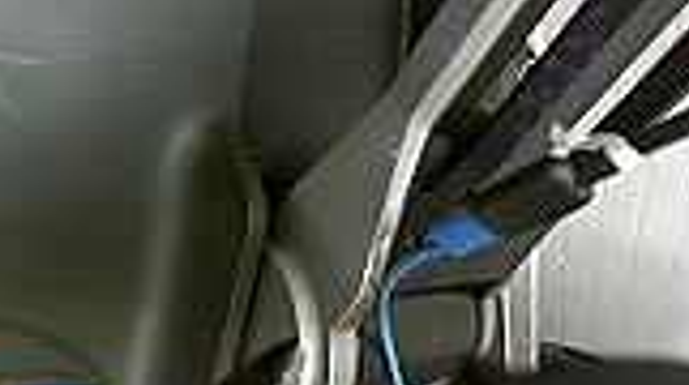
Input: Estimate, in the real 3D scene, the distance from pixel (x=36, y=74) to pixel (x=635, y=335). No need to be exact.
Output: 143 centimeters.
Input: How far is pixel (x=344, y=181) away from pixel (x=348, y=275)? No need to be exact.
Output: 5 centimeters.
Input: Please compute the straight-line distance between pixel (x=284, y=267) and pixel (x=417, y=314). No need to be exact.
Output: 9 centimeters.
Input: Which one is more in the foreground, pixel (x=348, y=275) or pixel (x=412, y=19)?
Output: Pixel (x=348, y=275).
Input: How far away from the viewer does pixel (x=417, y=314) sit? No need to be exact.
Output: 22 centimeters.
